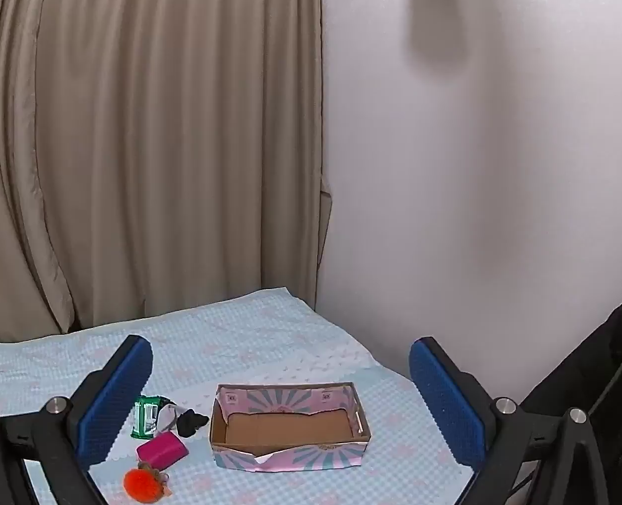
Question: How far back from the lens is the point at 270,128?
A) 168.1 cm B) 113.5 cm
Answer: B)

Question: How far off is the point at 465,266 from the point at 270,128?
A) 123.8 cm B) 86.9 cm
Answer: B)

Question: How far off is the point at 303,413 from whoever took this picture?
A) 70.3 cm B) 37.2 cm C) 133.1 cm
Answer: A)

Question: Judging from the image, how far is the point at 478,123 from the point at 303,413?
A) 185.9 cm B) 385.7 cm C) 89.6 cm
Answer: C)

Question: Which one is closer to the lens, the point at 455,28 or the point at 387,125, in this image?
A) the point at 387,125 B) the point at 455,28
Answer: B)

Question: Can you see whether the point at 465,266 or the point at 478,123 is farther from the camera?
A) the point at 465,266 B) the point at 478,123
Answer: A)

